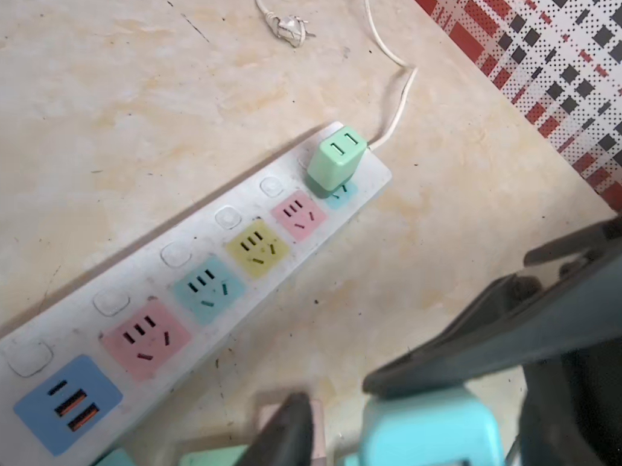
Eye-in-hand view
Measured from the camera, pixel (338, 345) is 33 centimetres away.
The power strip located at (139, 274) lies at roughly 30 centimetres from the camera.
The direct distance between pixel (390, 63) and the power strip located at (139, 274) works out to 38 centimetres.
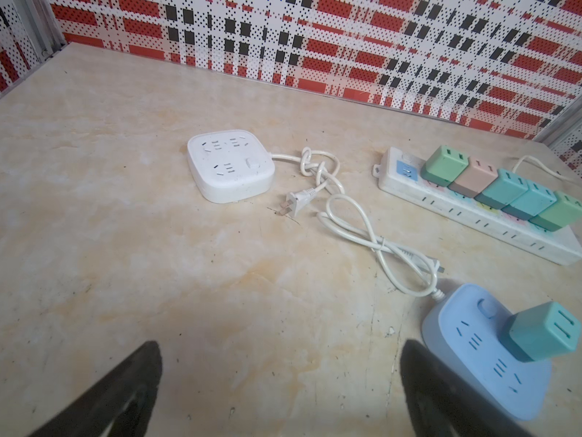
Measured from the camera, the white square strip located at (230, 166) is 30 centimetres away.
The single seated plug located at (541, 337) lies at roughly 22 centimetres from the camera.
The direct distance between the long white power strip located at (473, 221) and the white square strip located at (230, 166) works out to 36 centimetres.
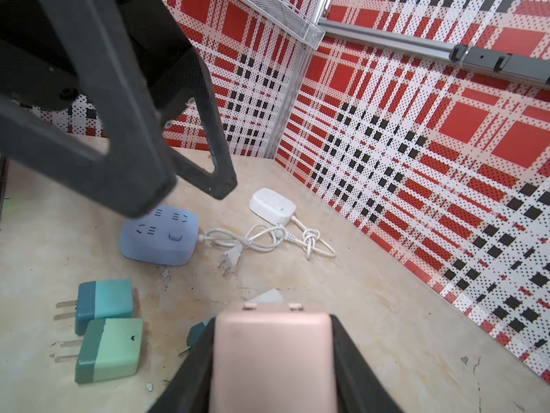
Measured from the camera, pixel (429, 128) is 60 centimetres away.
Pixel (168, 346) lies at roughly 24 centimetres from the camera.
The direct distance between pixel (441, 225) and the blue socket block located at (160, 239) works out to 65 centimetres.
